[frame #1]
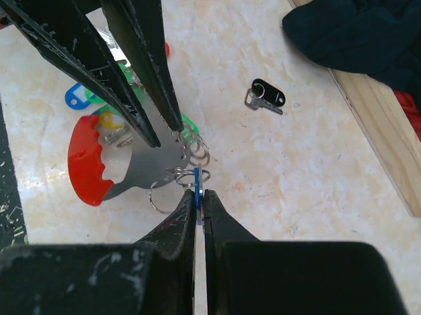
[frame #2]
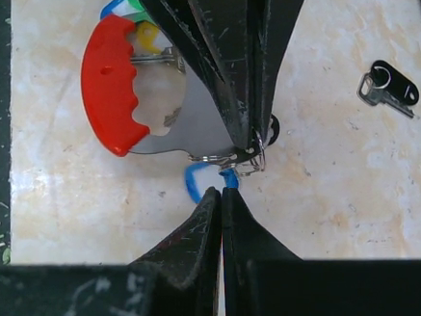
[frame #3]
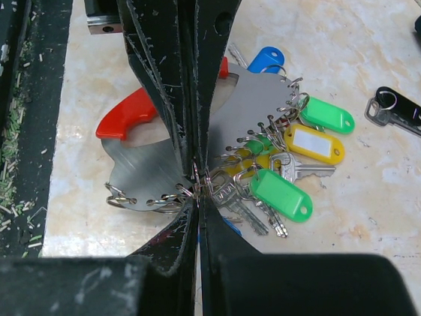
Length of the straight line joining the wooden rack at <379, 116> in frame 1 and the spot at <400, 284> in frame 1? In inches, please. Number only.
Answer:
9.3
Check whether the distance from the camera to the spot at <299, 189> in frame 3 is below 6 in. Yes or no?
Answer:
No.
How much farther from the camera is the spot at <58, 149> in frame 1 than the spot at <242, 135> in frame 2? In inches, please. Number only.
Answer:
3.6
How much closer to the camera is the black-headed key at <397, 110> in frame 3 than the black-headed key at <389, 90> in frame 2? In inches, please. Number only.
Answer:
1.6
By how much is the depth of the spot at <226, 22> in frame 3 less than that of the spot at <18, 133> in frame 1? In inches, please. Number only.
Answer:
4.3
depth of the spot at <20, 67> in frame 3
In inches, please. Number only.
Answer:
9.2
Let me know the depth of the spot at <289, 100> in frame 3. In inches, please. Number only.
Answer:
7.8
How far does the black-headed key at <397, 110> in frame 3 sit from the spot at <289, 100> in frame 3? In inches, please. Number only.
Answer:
4.4
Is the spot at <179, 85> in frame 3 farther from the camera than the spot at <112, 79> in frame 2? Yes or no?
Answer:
No.
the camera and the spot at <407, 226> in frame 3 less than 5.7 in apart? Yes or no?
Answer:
No.
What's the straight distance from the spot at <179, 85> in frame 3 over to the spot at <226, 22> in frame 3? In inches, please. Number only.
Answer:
1.3
